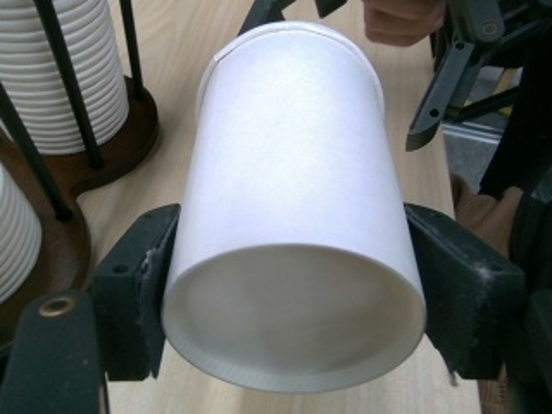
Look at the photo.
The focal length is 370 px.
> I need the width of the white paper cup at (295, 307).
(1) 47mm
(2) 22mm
(1) 47mm
